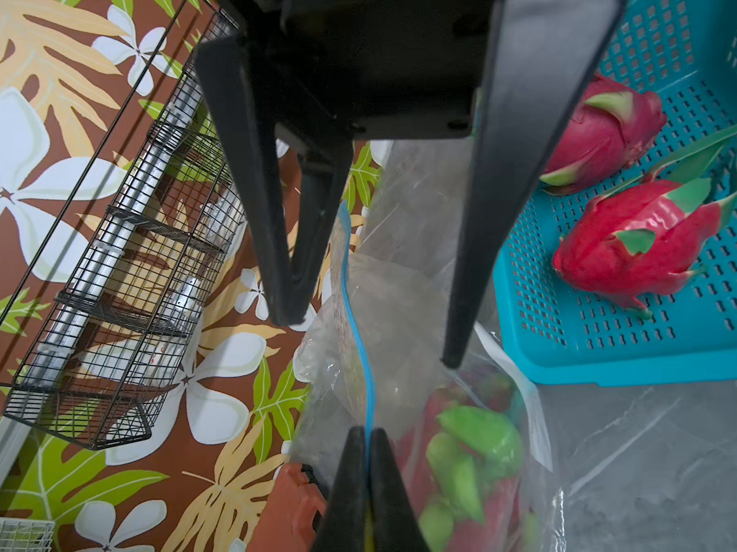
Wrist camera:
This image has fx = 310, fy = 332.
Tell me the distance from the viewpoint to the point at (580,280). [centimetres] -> About 28.8 centimetres.
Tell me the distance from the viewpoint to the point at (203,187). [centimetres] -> About 50.8 centimetres.
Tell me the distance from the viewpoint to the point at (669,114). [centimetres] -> About 35.1 centimetres.
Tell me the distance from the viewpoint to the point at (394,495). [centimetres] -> About 6.8 centimetres.
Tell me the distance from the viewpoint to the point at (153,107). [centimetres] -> About 45.5 centimetres.
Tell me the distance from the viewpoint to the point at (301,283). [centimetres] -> About 10.9 centimetres.
